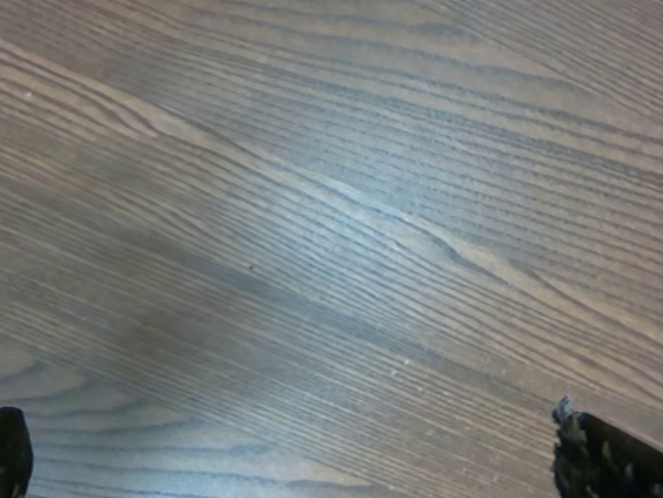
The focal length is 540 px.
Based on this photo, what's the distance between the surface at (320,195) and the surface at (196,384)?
13.6 cm.
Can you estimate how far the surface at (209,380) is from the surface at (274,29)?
21.4 cm.
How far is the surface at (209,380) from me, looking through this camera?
31.9 cm.
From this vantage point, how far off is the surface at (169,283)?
31.3 cm.
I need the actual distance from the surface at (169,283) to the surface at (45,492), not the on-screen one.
14.3 cm.
